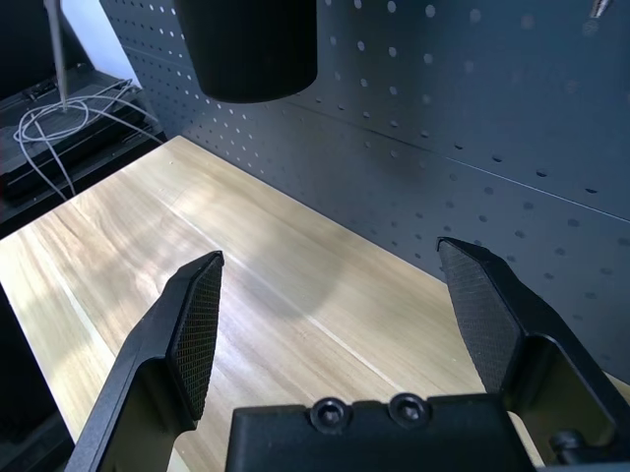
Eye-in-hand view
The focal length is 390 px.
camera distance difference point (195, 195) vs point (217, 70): 297 mm.
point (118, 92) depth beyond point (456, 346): 494 mm.
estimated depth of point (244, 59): 179 mm.
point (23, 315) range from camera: 394 mm.
